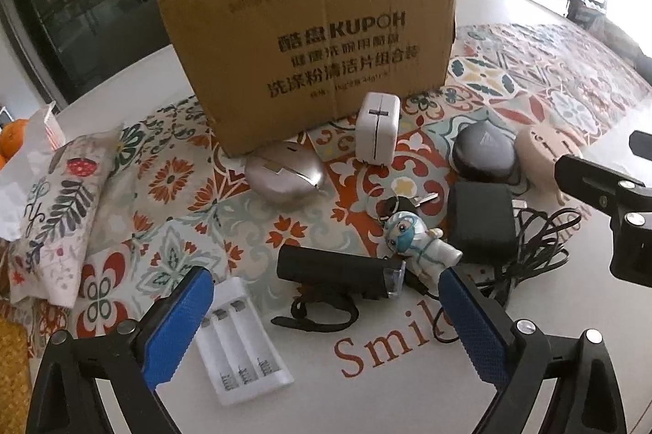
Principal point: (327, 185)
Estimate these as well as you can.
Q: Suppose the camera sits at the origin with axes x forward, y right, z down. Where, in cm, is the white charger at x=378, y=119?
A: (18.9, 3.7, -4.9)
